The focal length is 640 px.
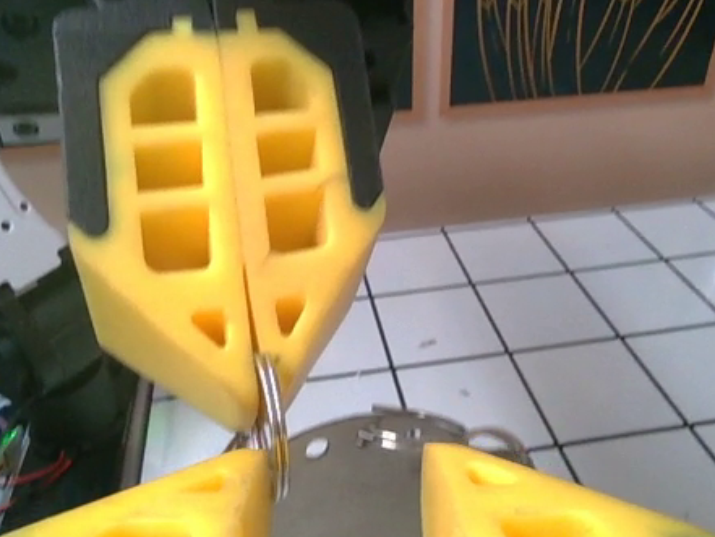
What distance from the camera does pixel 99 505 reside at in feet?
0.24

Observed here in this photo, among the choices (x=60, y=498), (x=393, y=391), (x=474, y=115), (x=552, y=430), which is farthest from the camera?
(x=474, y=115)

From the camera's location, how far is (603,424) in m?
0.49

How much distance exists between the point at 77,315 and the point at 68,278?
2.5 centimetres

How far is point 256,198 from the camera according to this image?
101mm

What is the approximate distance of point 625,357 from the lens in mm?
542

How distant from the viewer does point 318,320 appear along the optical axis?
0.10 metres

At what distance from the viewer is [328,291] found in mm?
102

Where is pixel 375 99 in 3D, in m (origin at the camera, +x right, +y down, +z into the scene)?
(0.004, -0.042, 0.160)

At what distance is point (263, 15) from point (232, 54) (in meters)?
0.01

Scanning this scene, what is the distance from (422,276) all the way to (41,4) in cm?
54.9

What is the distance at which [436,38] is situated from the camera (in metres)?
0.68

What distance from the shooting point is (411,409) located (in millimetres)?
499

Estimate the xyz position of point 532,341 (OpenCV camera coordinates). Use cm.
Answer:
(15.1, 6.3, 56.2)

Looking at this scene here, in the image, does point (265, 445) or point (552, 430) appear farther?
point (552, 430)

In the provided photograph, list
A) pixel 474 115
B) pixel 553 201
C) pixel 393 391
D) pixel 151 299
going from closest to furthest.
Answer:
pixel 151 299, pixel 393 391, pixel 474 115, pixel 553 201

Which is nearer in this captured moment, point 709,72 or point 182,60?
point 182,60

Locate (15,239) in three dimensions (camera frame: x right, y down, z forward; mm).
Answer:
(-213, -18, 388)

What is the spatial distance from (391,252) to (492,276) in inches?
4.28

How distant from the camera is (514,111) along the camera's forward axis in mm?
737

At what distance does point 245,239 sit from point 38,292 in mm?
345

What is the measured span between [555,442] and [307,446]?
180 millimetres
